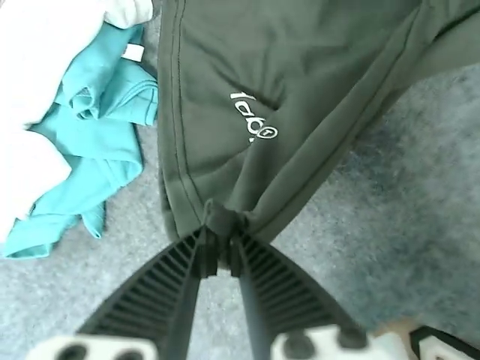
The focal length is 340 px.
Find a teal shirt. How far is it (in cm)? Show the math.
Location: (97, 143)
Edges: (65, 229), (118, 26)
Apparent span = √((118 − 65)² + (229 − 26)²) = 210 px
True span ≈ 17.0 cm
Distance = focal length × true span / apparent span = 340 × 17.0 / 210 = 27.5 cm
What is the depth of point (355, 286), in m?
0.218
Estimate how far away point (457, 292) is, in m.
0.201
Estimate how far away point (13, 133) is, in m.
0.281
